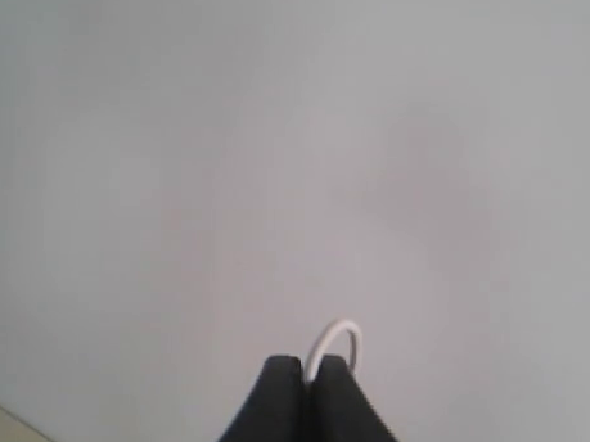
Prompt: For this photo, is the spot at <306, 1> or the spot at <181, 391> closer to the camera?
A. the spot at <306, 1> B. the spot at <181, 391>
Response: A

Prompt: Please compare the spot at <531, 293> and the spot at <36, 337> and say which is nearer to the camera.
A. the spot at <36, 337> B. the spot at <531, 293>
Response: B

Prompt: Is the spot at <3, 12> more in the foreground than the spot at <307, 71>?
A. Yes B. No
Response: B

Prompt: Estimate depth: the spot at <530, 370>.
A. 52 cm B. 25 cm C. 12 cm D. 6 cm
Response: A

Prompt: In three-dimensional space, how far apart are the spot at <3, 12> and the spot at <36, 337>?
A. 21 cm B. 11 cm C. 79 cm D. 41 cm
Response: D

